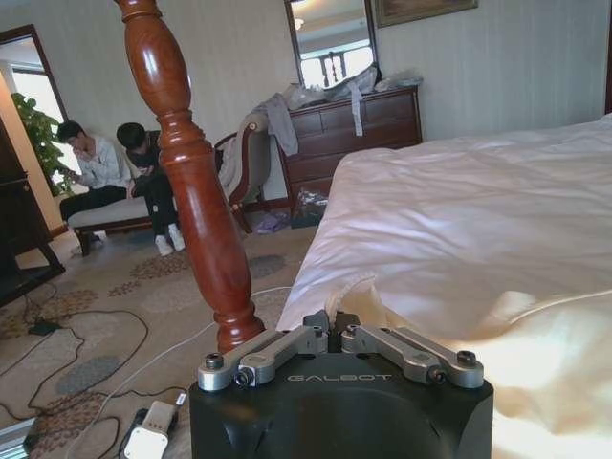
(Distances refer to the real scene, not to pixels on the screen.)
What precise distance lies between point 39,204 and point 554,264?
5.21 metres

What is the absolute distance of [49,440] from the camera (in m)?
1.24

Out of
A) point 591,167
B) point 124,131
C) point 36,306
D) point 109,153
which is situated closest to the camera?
point 591,167

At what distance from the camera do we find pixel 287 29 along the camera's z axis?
127.55 inches

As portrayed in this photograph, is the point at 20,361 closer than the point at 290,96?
Yes

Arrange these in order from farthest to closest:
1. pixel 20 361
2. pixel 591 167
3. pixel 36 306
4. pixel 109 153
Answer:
pixel 109 153 → pixel 36 306 → pixel 20 361 → pixel 591 167

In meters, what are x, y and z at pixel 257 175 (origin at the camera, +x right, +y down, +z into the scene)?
(-0.425, -0.498, 3.177)

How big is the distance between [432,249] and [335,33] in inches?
122.94

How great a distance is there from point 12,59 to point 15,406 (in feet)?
12.30

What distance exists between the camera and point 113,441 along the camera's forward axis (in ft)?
3.88

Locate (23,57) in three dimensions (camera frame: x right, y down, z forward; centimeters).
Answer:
(-279.8, -173.8, 366.9)

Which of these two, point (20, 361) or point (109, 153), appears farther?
point (109, 153)

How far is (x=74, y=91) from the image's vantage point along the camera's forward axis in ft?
11.98

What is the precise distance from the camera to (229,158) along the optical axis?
3.00 m

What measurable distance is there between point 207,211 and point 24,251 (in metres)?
4.22

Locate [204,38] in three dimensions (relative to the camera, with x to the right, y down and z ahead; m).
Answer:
(-0.930, -1.753, 3.346)

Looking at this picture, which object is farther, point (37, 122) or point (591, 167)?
point (37, 122)

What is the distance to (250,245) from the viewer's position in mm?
2803

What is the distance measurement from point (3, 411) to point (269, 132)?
2.38 meters

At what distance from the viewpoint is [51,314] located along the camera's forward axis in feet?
7.35

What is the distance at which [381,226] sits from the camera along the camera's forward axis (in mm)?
684

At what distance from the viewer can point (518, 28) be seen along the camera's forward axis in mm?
3042

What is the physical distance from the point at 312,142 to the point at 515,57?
1844 millimetres
